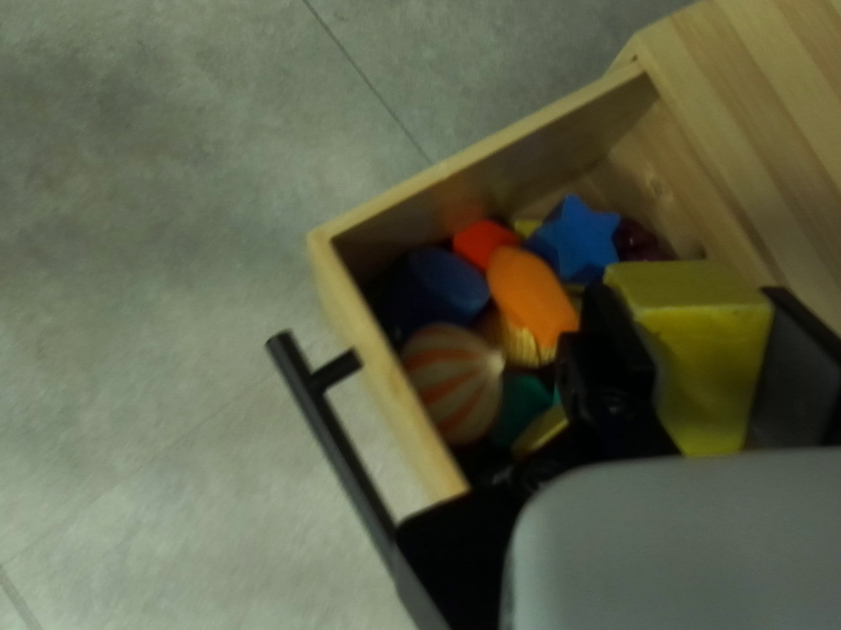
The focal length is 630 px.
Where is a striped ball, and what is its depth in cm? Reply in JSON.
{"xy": [452, 383], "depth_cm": 27.0}
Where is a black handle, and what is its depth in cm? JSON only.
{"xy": [340, 453], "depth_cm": 26.2}
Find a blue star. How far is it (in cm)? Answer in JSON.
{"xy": [576, 241], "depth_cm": 31.4}
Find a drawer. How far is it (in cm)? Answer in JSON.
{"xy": [487, 158], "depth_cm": 22.4}
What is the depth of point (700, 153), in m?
0.228
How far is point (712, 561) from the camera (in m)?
0.068
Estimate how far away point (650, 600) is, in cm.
6.5
